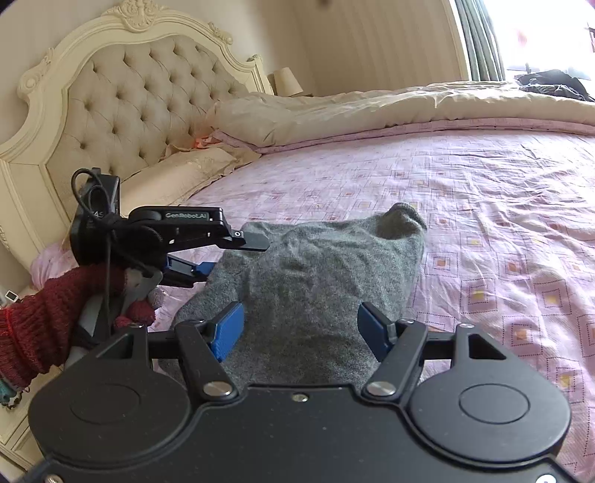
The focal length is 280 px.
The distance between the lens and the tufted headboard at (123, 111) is 90.3 centimeters.
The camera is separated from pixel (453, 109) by 67.9 centimeters.
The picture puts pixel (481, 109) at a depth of 63.4 centimeters.
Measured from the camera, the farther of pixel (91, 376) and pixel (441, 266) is pixel (441, 266).
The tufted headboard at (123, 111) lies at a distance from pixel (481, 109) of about 133.5 centimeters.
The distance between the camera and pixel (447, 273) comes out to 25.1 centimeters.
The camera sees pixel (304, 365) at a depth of 17.8 centimeters.
